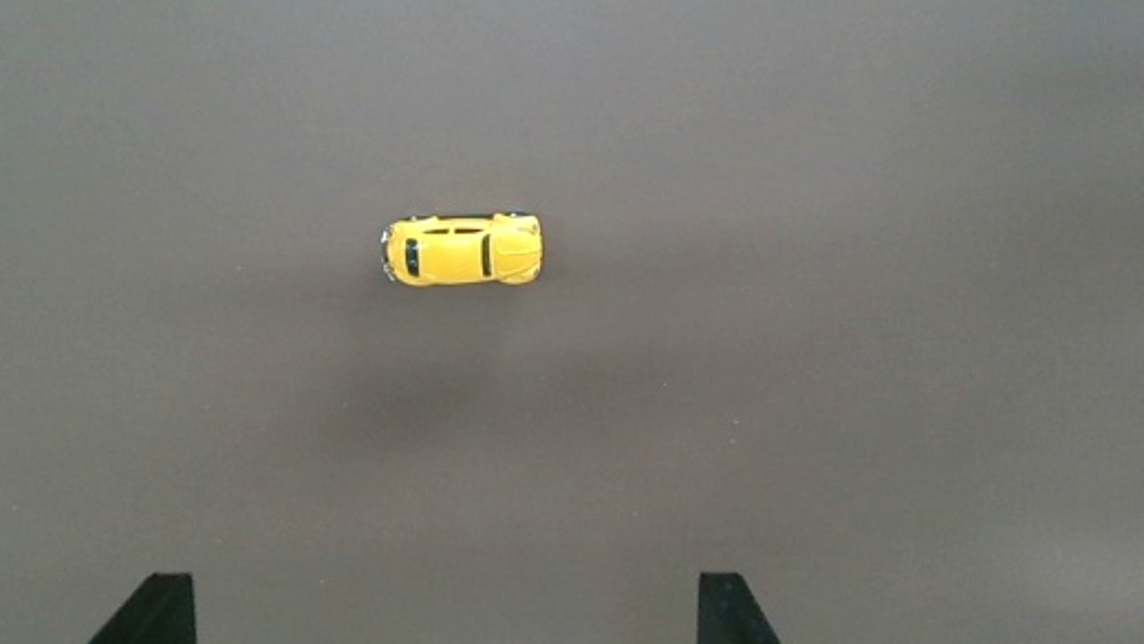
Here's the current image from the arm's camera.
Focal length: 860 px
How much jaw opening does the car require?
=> 4.7 cm
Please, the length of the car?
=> 10.8 cm
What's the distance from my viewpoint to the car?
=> 57.3 cm
